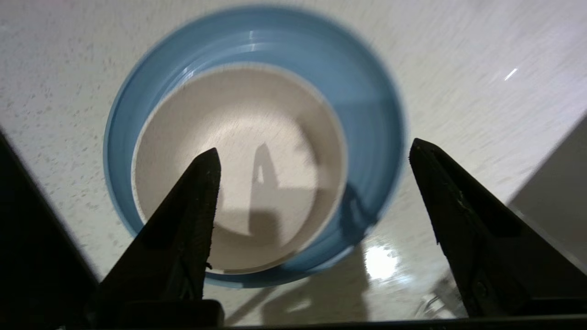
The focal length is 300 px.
**Question:** In this picture, how far from the camera is pixel (540, 31) (inches)? A rough figure will do.
**Answer:** ~8 in

**Question:** please estimate depth for pixel (55, 298)
Use inches. A rough figure will do.
**Answer:** ~7 in

**Question:** How far from the camera would you say pixel (362, 152) is (inches)? A rough figure will do.
**Answer:** ~7 in

**Question:** I'd like to know the distance between pixel (473, 74) and pixel (362, 152). Use inches. A rough figure will do.
**Answer:** ~4 in

**Question:** Depth estimate for pixel (578, 136), please. Use inches. A rough figure will do.
**Answer:** ~7 in

**Question:** dist pixel (55, 298) to pixel (578, 85) (inches)? A rough figure will do.
**Answer:** ~14 in

**Question:** distance camera pixel (578, 85)
Use inches. A rough figure will do.
**Answer:** ~7 in

